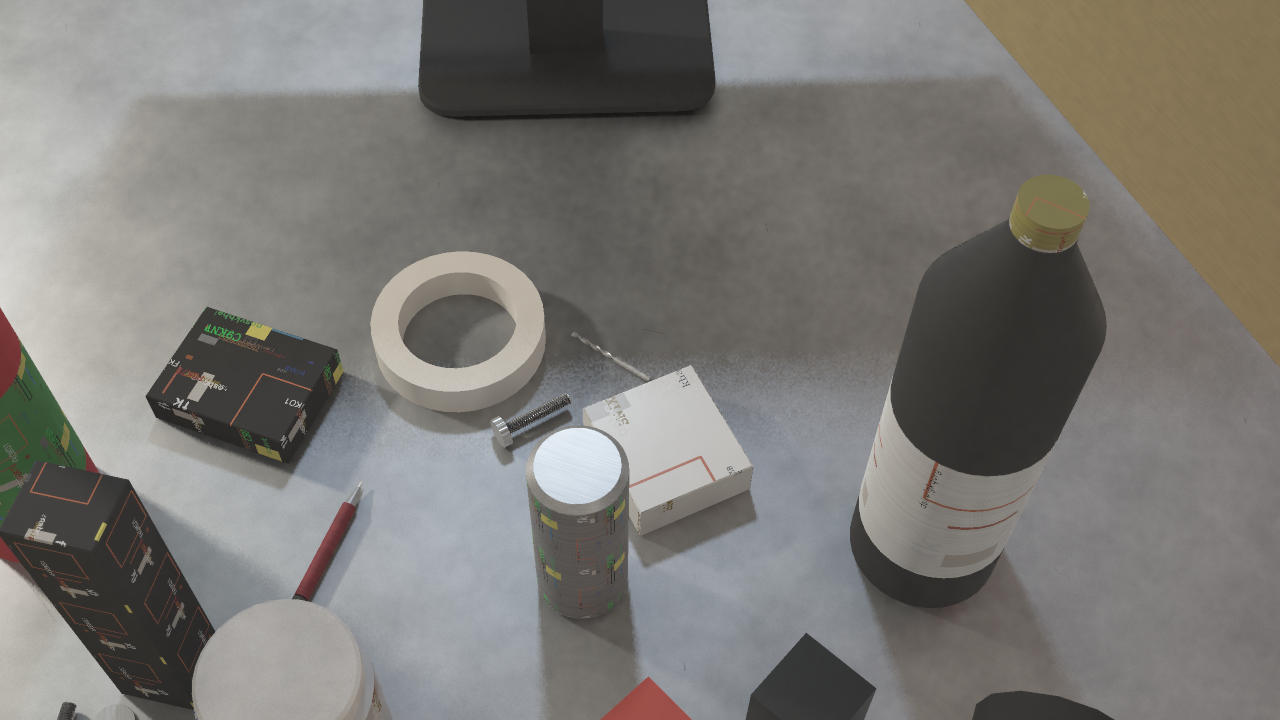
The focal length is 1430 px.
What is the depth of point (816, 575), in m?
0.84
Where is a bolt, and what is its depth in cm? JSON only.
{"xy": [526, 419], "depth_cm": 89.0}
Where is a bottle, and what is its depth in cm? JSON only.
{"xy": [978, 399], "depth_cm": 65.5}
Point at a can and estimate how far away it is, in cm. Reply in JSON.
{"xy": [579, 519], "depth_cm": 72.3}
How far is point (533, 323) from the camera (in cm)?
91.6
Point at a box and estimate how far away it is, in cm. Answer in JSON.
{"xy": [672, 448], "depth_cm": 85.9}
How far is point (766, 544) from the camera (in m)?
0.86
